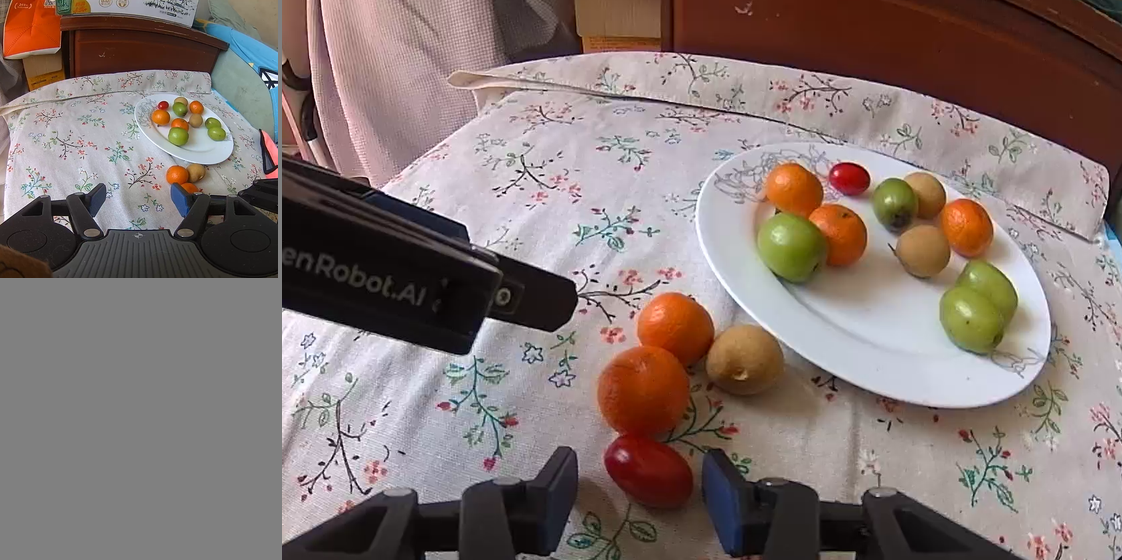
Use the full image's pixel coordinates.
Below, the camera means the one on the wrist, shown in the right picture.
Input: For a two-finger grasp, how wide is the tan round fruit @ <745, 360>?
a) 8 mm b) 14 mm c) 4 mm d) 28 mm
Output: d)
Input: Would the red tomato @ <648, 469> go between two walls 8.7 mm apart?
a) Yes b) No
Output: b)
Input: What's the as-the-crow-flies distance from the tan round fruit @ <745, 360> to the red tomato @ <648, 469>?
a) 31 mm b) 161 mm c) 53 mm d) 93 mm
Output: c)
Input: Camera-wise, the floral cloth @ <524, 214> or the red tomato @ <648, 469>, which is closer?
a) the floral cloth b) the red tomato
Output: b)
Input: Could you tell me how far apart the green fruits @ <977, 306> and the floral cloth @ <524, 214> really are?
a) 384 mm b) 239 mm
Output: b)
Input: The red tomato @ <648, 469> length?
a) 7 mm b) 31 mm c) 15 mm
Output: b)
